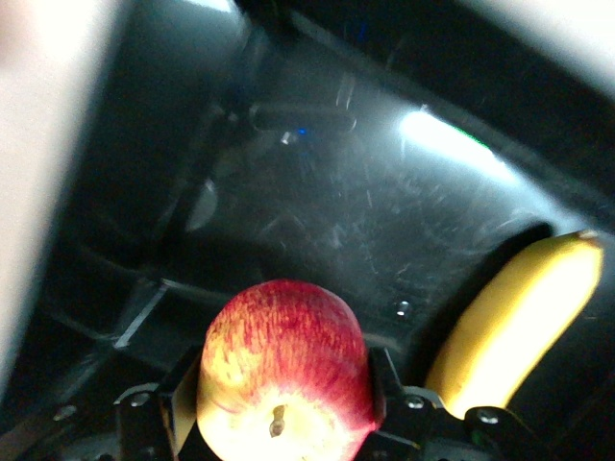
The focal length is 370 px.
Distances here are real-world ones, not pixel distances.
distance from point [459, 358] to point [259, 361] is roughly thirteen centimetres
Point [314, 434] is at a depth of thirteen centimetres.
As the crow flies, point [105, 31] to point [79, 157] is seven centimetres.
The actual distance between point [207, 72] and point [314, 434] is close to seventeen centimetres.
Seen from the camera, point [79, 157] lies at a depth of twenty centimetres.
In camera coordinates, point [105, 31] has a depth of eighteen centimetres.
